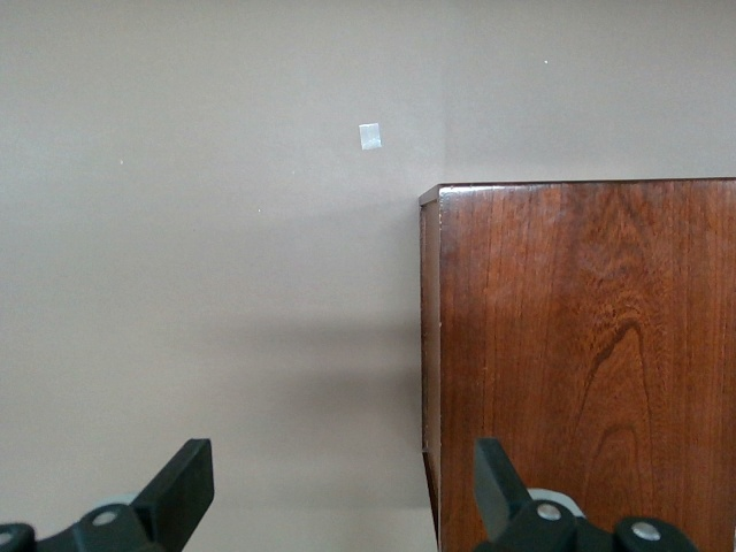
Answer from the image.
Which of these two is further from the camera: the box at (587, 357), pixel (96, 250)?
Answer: pixel (96, 250)
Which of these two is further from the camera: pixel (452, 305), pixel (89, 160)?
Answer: pixel (89, 160)
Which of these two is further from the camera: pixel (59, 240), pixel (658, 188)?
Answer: pixel (59, 240)
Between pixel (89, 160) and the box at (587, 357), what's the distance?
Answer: 24 inches
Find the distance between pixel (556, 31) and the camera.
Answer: 21 inches
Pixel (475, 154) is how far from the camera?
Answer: 21 inches
